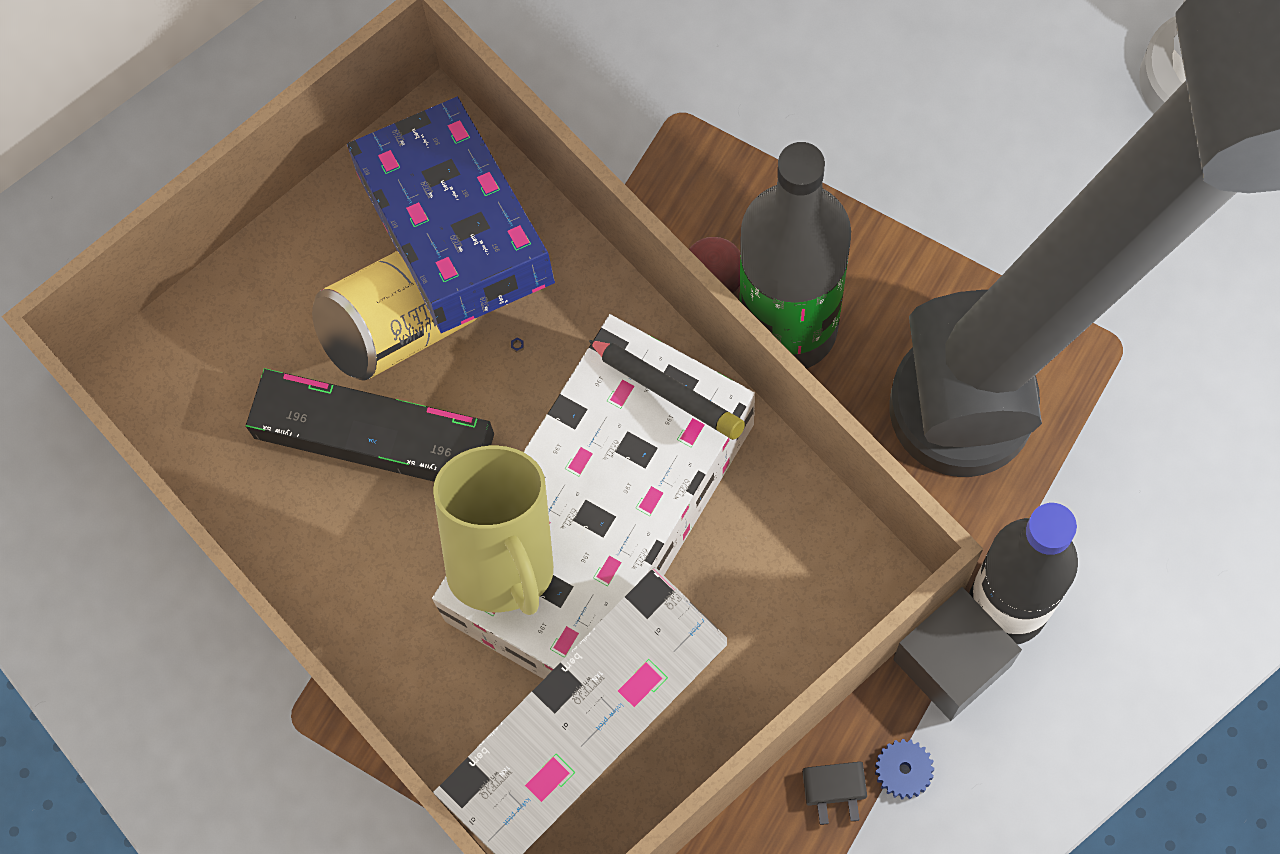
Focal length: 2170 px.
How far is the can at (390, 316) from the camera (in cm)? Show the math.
Real span: about 7.2 cm
Endpoints: (364, 268), (412, 354)
Span in pixels = sqrt((412 - 364)^2 + (354 - 268)^2) = 98 px
Depth = focal length * real span / span in pixels = 2170 * 7.2 / 98 = 159.4 cm
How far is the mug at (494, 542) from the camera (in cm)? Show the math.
Real span: about 11.4 cm
Endpoints: (485, 446), (501, 611)
Span in pixels = sqrt((501 - 485)^2 + (611 - 446)^2) = 166 px
Depth = focal length * real span / span in pixels = 2170 * 11.4 / 166 = 149.0 cm
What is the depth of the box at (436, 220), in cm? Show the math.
Real span: about 9.6 cm
Endpoints: (393, 243), (507, 183)
Span in pixels = sqrt((507 - 393)^2 + (243 - 183)^2) = 129 px
Depth = focal length * real span / span in pixels = 2170 * 9.6 / 129 = 161.5 cm
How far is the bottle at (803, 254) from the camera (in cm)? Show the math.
Real span: about 7.3 cm
Endpoints: (741, 246), (847, 261)
Span in pixels = sqrt((847 - 741)^2 + (261 - 246)^2) = 107 px
Depth = focal length * real span / span in pixels = 2170 * 7.3 / 107 = 148.0 cm
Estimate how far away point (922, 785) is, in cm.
155.4
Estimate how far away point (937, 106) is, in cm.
172.6
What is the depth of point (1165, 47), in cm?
169.5
